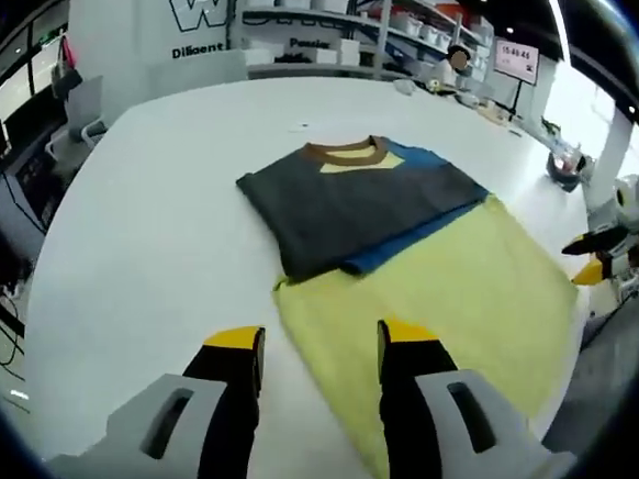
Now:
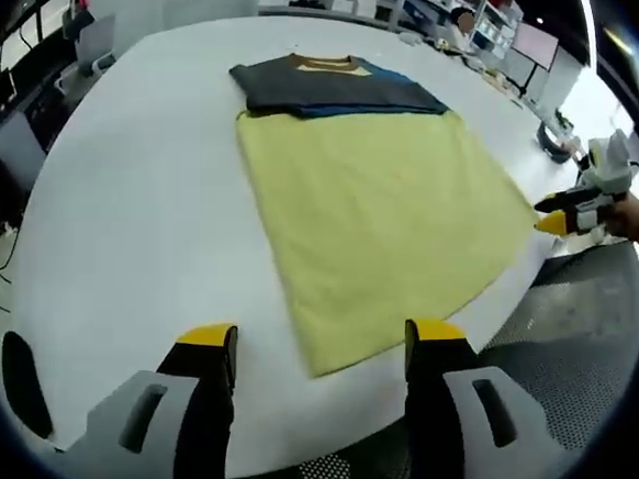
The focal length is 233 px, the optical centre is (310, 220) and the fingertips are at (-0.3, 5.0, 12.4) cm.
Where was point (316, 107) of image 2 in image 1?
[370, 251]
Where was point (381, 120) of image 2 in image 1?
[437, 247]
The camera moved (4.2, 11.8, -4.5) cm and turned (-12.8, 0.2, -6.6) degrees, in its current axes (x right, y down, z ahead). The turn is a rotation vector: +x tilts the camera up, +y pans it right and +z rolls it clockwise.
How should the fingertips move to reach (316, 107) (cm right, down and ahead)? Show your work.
Same point in image 1: (370, 251)
Lens distortion: too large to triangulate
Depth by eye ~ 24.4 cm
Right of the camera ~ 0.7 cm
Down from the camera ~ -12.9 cm
From the fingertips = (right, down, depth) - fingertips = (0.7, -12.9, 24.4) - (-0.3, 5.0, 12.4) = (1.0, -17.9, 12.0) cm
Between the fingers? no
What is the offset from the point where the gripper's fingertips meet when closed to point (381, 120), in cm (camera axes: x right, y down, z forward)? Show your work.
Same point in image 1: (437, 247)
Lens distortion: too large to triangulate
Depth by eye ~ 26.3 cm
Right of the camera ~ 8.9 cm
Down from the camera ~ -12.5 cm
From the fingertips = (right, down, depth) - fingertips = (8.9, -12.5, 26.3) - (-0.3, 5.0, 12.4) = (9.2, -17.5, 13.9) cm
Between the fingers? no
